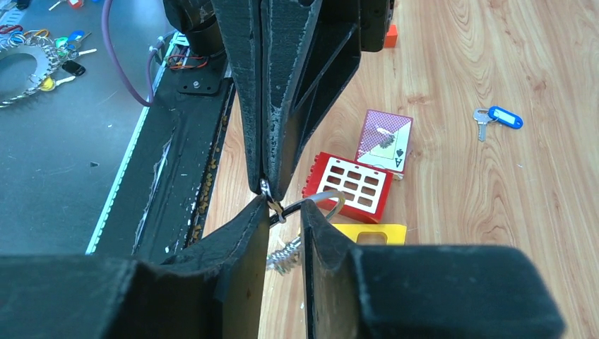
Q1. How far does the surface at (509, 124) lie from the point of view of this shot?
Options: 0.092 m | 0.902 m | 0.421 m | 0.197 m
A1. 0.421 m

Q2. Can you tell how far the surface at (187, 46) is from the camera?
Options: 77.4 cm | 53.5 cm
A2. 53.5 cm

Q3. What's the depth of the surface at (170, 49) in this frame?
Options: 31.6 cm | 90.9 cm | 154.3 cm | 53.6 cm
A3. 53.6 cm

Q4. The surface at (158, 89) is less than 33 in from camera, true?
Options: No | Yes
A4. Yes

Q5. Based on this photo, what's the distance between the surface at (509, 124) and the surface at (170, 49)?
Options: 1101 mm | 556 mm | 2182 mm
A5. 556 mm

